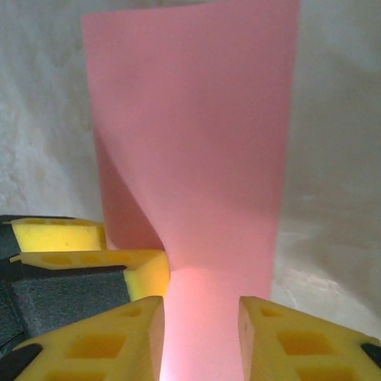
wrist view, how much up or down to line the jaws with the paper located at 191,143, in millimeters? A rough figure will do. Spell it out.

thirty-six millimetres up

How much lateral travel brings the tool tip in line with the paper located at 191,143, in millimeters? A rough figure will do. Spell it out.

four millimetres to the left

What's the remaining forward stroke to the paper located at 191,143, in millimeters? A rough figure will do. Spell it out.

fifty-four millimetres

